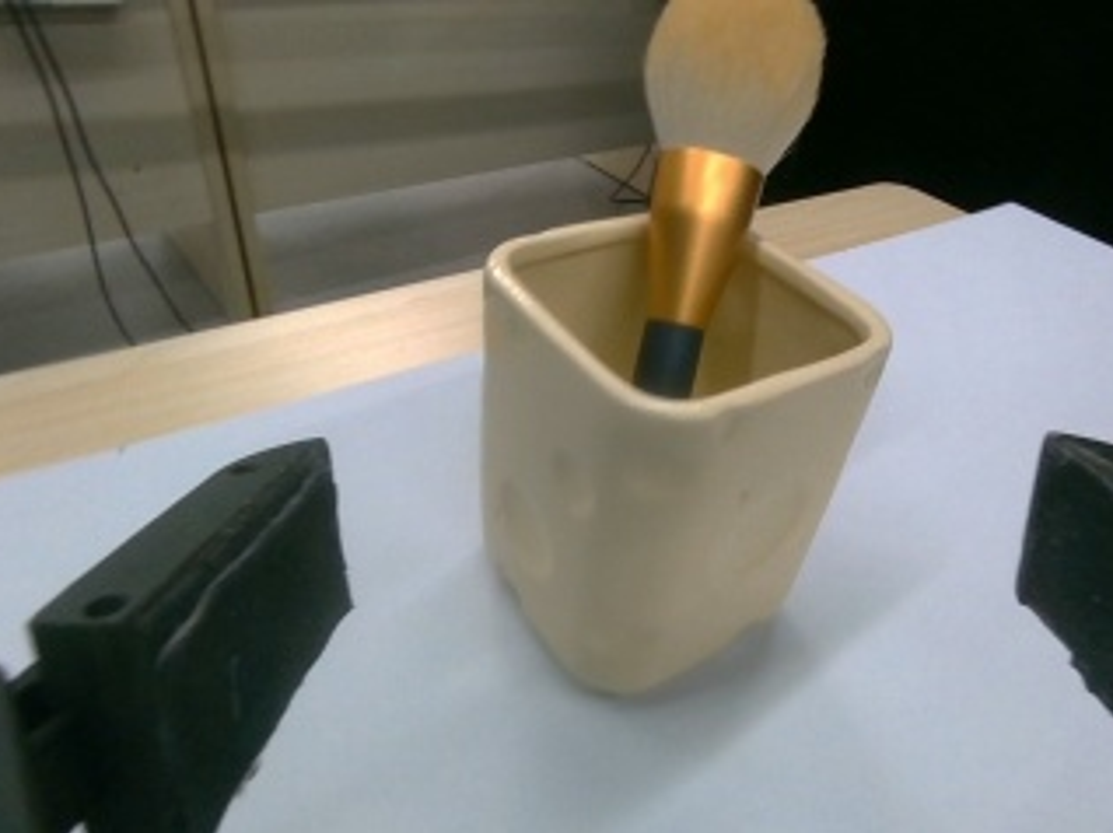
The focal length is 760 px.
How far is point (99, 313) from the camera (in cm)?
137.0
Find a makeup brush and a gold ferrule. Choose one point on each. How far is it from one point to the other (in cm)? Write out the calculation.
Makeup brush: pixel (736, 47), depth ≈ 18.7 cm
Gold ferrule: pixel (705, 183), depth ≈ 19.7 cm
Offset in the image plane ≈ 3.1 cm
Depth offset = 19.7 - 18.7 = 1.0 cm
Straight-line distance = sqrt(offset in the image plane^2 + depth offset^2) = sqrt(3.1^2 + 1.0^2) = 3.3 cm
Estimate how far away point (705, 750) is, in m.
0.21
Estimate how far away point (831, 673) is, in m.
0.23
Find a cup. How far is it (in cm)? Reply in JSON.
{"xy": [652, 498], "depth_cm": 16.1}
